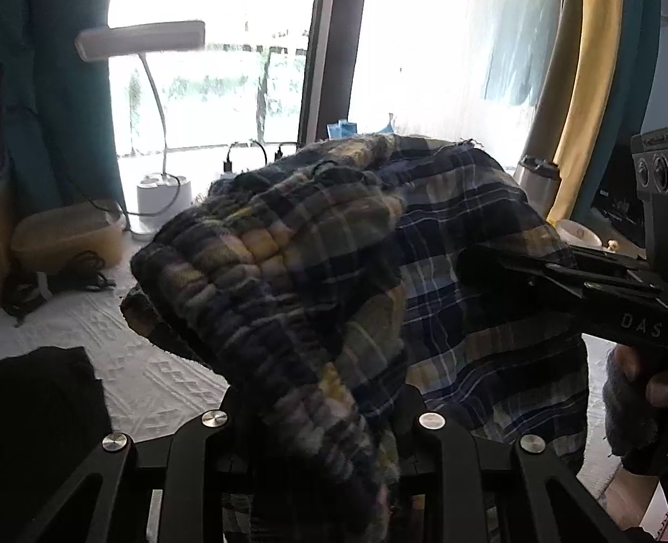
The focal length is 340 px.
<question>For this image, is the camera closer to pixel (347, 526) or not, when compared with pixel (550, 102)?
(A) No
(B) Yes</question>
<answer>(B)</answer>
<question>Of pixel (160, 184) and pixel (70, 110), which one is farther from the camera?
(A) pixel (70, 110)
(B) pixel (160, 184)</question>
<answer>(B)</answer>
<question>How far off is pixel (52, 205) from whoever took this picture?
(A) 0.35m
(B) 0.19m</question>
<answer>(A)</answer>
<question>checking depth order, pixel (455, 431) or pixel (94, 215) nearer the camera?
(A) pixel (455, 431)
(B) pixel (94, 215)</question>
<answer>(A)</answer>
